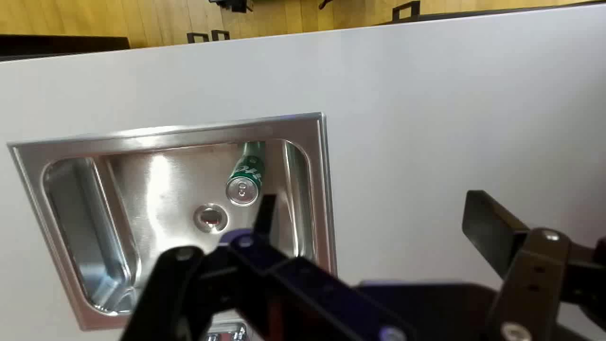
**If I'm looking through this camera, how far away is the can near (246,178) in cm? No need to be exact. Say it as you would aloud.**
fifty-seven centimetres

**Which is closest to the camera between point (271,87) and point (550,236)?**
point (550,236)

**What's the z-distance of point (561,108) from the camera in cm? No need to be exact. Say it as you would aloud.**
fifty-two centimetres

